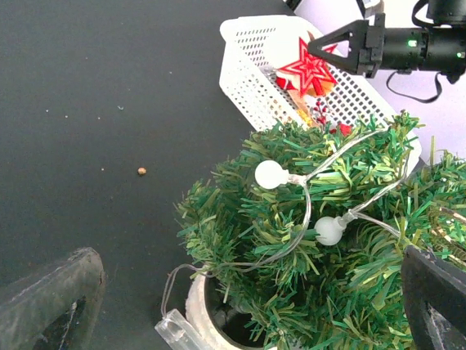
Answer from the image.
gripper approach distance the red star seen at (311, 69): 0.420 metres
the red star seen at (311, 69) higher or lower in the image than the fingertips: higher
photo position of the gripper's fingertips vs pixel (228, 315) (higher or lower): higher
